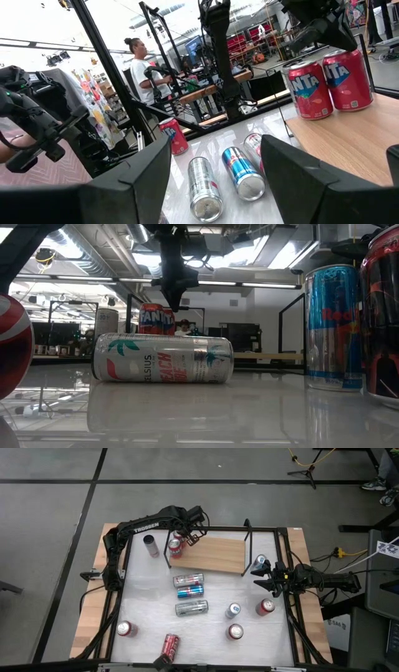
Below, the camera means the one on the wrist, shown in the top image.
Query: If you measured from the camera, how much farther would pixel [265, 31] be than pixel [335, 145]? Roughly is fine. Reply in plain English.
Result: Along the optical axis, pixel [265, 31] lies beyond pixel [335, 145] by 4.1 m.
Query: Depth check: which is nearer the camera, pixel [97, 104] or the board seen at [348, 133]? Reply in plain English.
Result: Depth-wise, of pixel [97, 104] and the board seen at [348, 133], the nearer is the board seen at [348, 133].
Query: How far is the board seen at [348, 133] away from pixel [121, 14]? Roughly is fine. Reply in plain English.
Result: The vector from the board seen at [348, 133] to pixel [121, 14] has a length of 4.3 m.
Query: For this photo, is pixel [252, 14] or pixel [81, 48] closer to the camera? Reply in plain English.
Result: Between pixel [252, 14] and pixel [81, 48], the one that comes first in depth is pixel [81, 48].
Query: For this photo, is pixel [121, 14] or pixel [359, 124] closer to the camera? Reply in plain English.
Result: Comparing pixel [121, 14] with pixel [359, 124], the nearer to the camera is pixel [359, 124].
